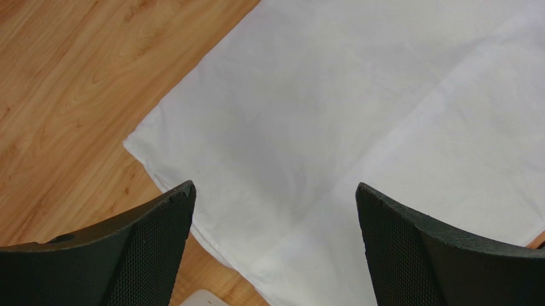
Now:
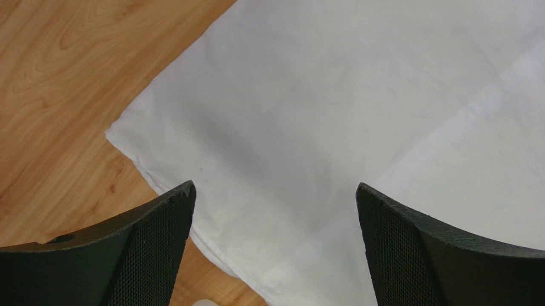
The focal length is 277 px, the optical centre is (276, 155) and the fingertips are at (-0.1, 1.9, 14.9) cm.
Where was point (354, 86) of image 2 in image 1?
[320, 98]
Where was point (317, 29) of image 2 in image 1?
[286, 55]
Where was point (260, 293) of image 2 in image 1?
[250, 280]
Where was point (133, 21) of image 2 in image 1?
[145, 59]
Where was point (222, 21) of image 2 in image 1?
[211, 54]
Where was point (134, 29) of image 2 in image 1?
[146, 64]
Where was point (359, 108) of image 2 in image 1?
[325, 115]
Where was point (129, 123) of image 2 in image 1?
[141, 134]
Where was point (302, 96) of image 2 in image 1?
[279, 107]
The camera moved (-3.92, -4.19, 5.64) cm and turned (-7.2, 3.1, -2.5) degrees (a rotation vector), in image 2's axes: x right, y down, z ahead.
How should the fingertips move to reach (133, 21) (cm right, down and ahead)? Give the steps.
In image 1: (145, 59)
Lens distortion: small
With the camera's turn undone = (145, 59) rotated by (7.2, -3.1, 2.5) degrees = (124, 8)
Parallax in y = 8 - 21 = -13 px
Pixels from centre = 8 - 155 = -147 px
Depth = (focal length * move down - pixels from centre * move ahead) / parallax = (277 * (-4.19) - (-147) * 5.64) / (-13) = (-1160.63 - (-829.08)) / (-13) = -331.55 / (-13) = 25.5 cm
Right of the camera: about -13.3 cm
Down from the camera: about -12.5 cm
From the fingertips = (right, down, depth) - fingertips = (-13.3, -12.5, 25.5) - (-0.1, 1.9, 14.9) = (-13.2, -14.4, 10.6) cm
Between the fingers? no
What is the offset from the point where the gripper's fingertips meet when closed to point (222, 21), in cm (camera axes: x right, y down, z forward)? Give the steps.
In image 1: (211, 54)
Lens distortion: small
With the camera's turn undone = (211, 54) rotated by (7.2, -3.1, 2.5) degrees = (196, 7)
Parallax in x = 196 - 222 = -26 px
Pixels from centre = 196 - 276 = -80 px
Depth = (focal length * move right - pixels from centre * move ahead) / parallax = (277 * (-3.92) - (-80) * 5.64) / (-26) = (-1085.84 - (-451.2)) / (-26) = -634.64 / (-26) = 24.4 cm
Right of the camera = (x - centre x) * depth / focal length = (222 - 276) * 24.4 / 277 = -4.8 cm
Down from the camera = (y - centre y) * depth / focal length = (21 - 155) * 24.4 / 277 = -11.8 cm
From the fingertips = (right, down, depth) - fingertips = (-4.8, -11.8, 24.4) - (-0.1, 1.9, 14.9) = (-4.7, -13.7, 9.5) cm
Between the fingers? no
